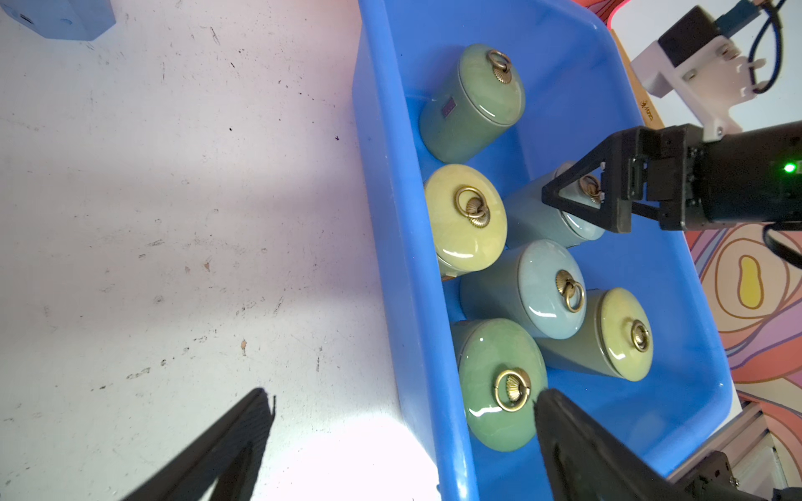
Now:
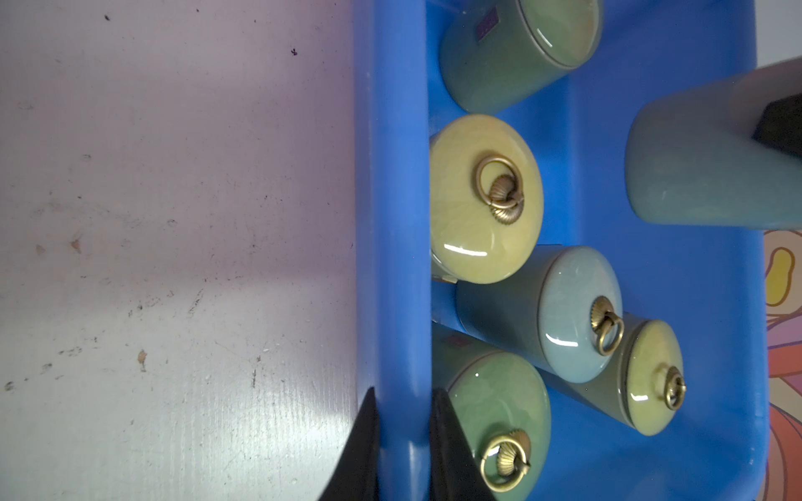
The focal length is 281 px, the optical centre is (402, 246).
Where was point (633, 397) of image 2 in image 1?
[614, 355]
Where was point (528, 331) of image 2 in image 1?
[515, 305]
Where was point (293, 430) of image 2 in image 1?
[347, 408]
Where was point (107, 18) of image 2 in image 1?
[230, 129]
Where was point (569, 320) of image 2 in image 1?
[544, 297]
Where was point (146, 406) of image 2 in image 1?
[246, 382]
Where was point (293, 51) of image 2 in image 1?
[336, 138]
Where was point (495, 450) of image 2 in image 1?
[503, 381]
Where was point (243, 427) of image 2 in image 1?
[311, 403]
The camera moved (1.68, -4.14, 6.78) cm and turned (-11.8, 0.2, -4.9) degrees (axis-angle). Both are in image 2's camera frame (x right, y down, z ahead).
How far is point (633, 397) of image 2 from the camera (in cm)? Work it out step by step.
Same point in image 1: (614, 355)
Lens distortion: small, but non-square pixels can throw off triangulation
Depth by eye ≈ 18.0 cm
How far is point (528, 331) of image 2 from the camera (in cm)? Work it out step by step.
Same point in image 1: (515, 305)
Lens distortion: small
Without the rotation = (515, 305) rotated by (11.8, -0.2, 4.9) degrees = (508, 255)
Parallax in y = 255 - 331 = -76 px
Pixels from centre = 255 - 246 = 9 px
Depth = (focal length · move down - pixels from centre · move ahead) / parallax = (281 · (-4.14) - 9 · 6.78) / (-76) = (-1163.34 - 61.02) / (-76) = -1224.36 / (-76) = 16.1 cm
